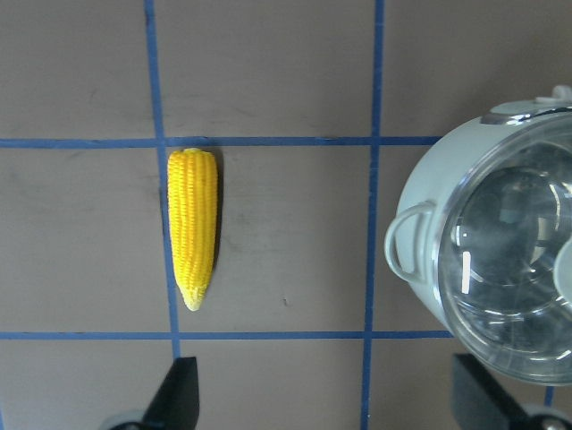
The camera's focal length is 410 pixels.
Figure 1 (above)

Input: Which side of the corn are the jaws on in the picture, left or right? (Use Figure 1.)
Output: right
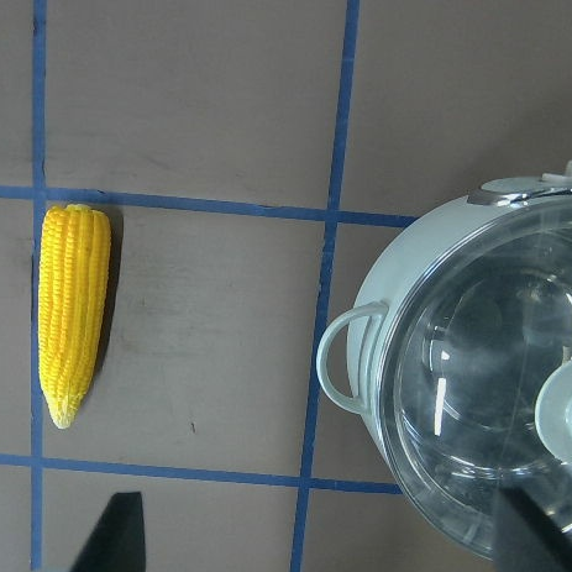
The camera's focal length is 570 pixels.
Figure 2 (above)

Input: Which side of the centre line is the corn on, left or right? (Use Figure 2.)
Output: left
